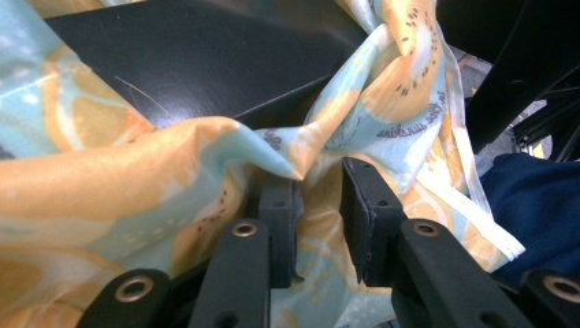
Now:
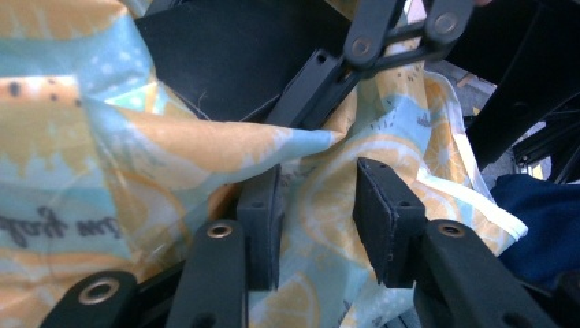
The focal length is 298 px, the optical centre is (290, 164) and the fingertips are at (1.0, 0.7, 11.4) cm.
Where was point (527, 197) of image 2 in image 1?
[526, 176]
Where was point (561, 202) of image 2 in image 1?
[561, 180]
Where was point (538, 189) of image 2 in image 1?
[537, 167]
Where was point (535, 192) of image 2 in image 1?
[534, 170]
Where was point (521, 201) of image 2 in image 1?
[520, 180]
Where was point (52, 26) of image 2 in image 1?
out of view
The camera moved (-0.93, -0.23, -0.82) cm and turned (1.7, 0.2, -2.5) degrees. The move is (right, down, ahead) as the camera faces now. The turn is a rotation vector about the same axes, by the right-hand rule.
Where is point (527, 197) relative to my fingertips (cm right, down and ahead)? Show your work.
In image 1: (526, 176)
Lens distortion: small
Corrected for the turn = (526, 176) rotated by (-1.7, -0.2, 2.5) degrees = (524, 195)
Shift in x = 524 - 527 = -3 px, too small to triangulate
Depth by eye ~ 25.9 cm
Right of the camera ~ 20.9 cm
Down from the camera ~ 2.9 cm
Offset = (right, down, depth) - fingertips = (20.9, 2.9, 25.9) - (1.0, 0.7, 11.4) = (19.9, 2.2, 14.5) cm
Between the fingers? no
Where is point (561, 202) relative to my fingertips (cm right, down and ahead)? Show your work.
In image 1: (561, 180)
Lens distortion: small
Corrected for the turn = (561, 180) rotated by (-1.7, -0.2, 2.5) degrees = (559, 201)
Shift in x = 559 - 561 = -2 px, too small to triangulate
Depth by eye ~ 24.4 cm
Right of the camera ~ 22.5 cm
Down from the camera ~ 3.2 cm
Offset = (right, down, depth) - fingertips = (22.5, 3.2, 24.4) - (1.0, 0.7, 11.4) = (21.5, 2.5, 13.0) cm
Between the fingers? no
